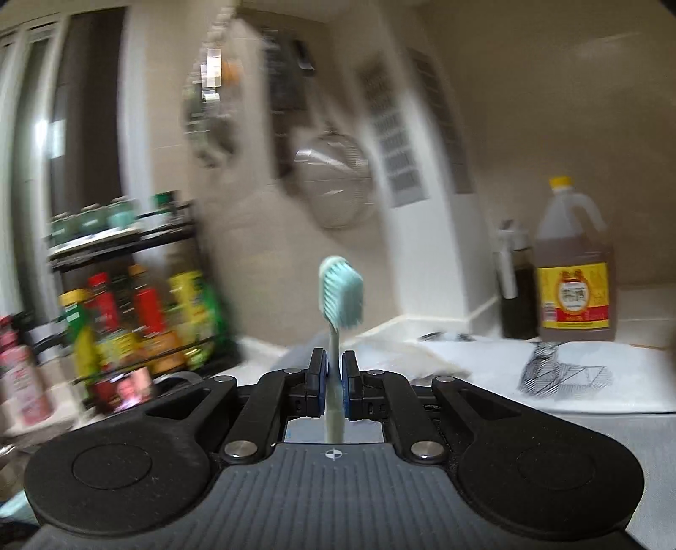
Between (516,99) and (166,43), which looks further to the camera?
(166,43)

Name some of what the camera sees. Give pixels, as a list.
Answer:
- toothbrush (340,305)

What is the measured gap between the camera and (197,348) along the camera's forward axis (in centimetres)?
65.6

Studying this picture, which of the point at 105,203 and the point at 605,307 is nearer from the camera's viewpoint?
the point at 605,307

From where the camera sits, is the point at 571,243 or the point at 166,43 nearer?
the point at 571,243

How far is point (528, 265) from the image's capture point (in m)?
0.449

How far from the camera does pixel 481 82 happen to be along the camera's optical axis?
1.573 ft

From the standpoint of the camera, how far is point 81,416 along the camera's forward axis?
0.500 meters

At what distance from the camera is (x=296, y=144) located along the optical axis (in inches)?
18.55

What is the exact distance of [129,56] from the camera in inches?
28.75

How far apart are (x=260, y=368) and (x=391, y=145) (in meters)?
0.517

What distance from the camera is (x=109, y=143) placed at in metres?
0.736

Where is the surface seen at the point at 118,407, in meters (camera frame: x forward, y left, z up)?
(0.513, 0.453, -0.257)

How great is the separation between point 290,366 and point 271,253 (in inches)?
7.05

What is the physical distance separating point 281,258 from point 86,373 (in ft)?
1.649

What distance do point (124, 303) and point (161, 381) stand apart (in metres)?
0.194

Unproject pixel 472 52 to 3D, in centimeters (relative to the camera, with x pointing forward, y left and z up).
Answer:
(46.6, -27.3, 46.3)

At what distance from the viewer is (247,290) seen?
0.620 meters
